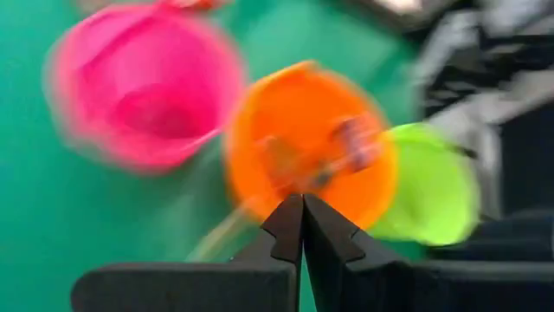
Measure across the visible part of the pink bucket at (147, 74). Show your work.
True size: about 14.4 cm
Edge pixels: (65, 35), (221, 128)
Size in pixels = sqrt((221 - 65)^2 + (128 - 35)^2) = 182 px
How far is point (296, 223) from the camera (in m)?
0.078
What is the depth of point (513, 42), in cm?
59.7
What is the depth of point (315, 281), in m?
0.083
